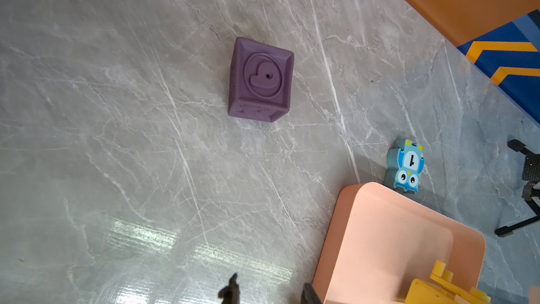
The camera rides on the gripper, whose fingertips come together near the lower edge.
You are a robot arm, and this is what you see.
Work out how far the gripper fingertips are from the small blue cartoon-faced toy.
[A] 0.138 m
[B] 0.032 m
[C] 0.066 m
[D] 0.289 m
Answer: D
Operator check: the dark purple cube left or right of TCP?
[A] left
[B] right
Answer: A
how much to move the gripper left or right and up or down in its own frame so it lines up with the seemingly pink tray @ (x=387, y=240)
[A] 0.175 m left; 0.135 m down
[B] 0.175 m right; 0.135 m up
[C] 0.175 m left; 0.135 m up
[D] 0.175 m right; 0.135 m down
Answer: D
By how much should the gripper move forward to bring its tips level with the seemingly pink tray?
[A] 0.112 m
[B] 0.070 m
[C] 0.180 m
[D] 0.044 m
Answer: C
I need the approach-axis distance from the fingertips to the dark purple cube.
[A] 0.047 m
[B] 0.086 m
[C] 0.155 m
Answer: C
